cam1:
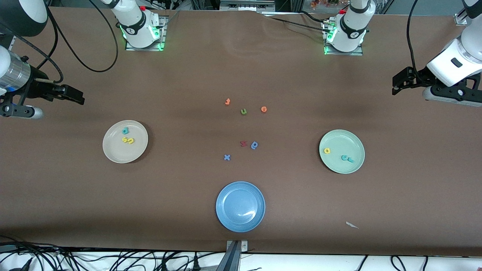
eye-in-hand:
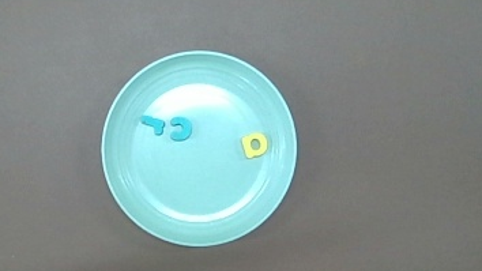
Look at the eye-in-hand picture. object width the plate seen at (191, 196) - 197 millimetres
